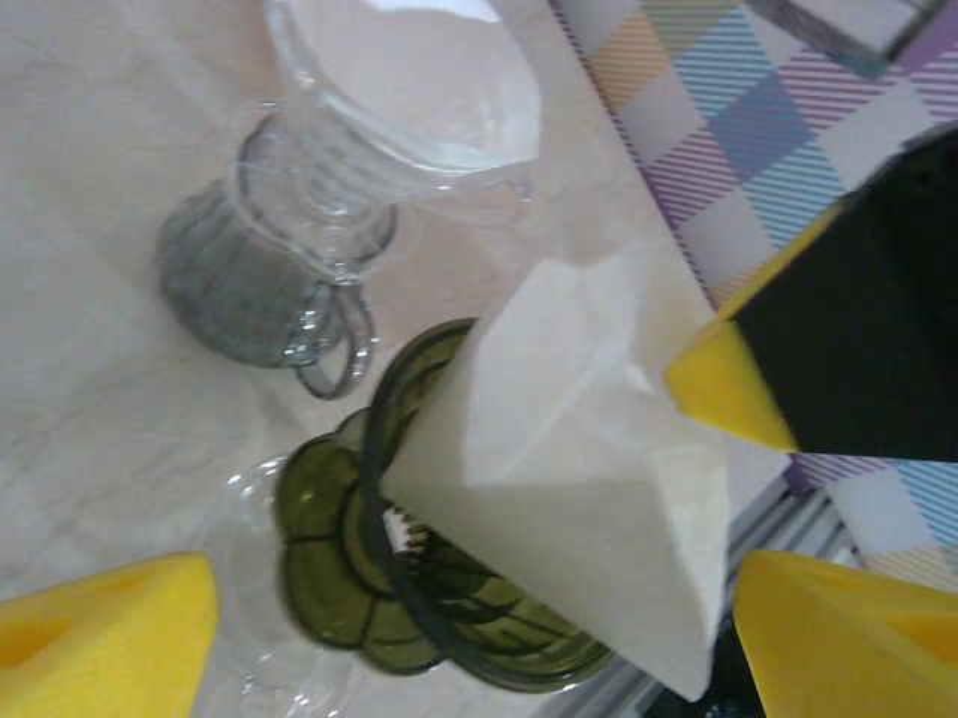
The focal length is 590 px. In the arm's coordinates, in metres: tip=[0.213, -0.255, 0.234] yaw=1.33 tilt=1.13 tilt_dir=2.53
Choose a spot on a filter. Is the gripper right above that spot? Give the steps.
Filter: at (584, 464)
Spot straight below the gripper: (157, 666)
Error right in the image ≈ 0.048 m
Error up in the image ≈ 0.036 m
Image right, in the arm's axes = (cos(yaw), sin(yaw)) = (cos(1.33), sin(1.33)) = (0.238, 0.971)
Image up, in the arm's axes = (-sin(yaw), cos(yaw)) = (-0.971, 0.238)
Move = error right · image right + error up · image up = 0.048 · (0.238, 0.971) + 0.036 · (-0.971, 0.238) = (-0.024, 0.055) m
New position = tip + move = (0.213, -0.255) + (-0.024, 0.055) = (0.189, -0.200) m
Distance to move = √((-0.024)² + 0.055²) = 0.060 m
Lined up (within 0.02 m)? 0.060 ≥ 0.02, so no
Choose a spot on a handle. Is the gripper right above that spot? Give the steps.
Handle: at (359, 350)
Spot straight below the gripper: (157, 666)
Error right in the image ≈ 0.037 m
Error up in the image ≈ 0.125 m
Image right, in the arm's axes = (cos(yaw), sin(yaw)) = (cos(1.33), sin(1.33)) = (0.238, 0.971)
Image up, in the arm's axes = (-sin(yaw), cos(yaw)) = (-0.971, 0.238)
Move = error right · image right + error up · image up = 0.037 · (0.238, 0.971) + 0.125 · (-0.971, 0.238) = (-0.113, 0.066) m
New position = tip + move = (0.213, -0.255) + (-0.113, 0.066) = (0.100, -0.189) m
Distance to move = √((-0.113)² + 0.066²) = 0.131 m
Lined up (within 0.02 m)? 0.131 ≥ 0.02, so no
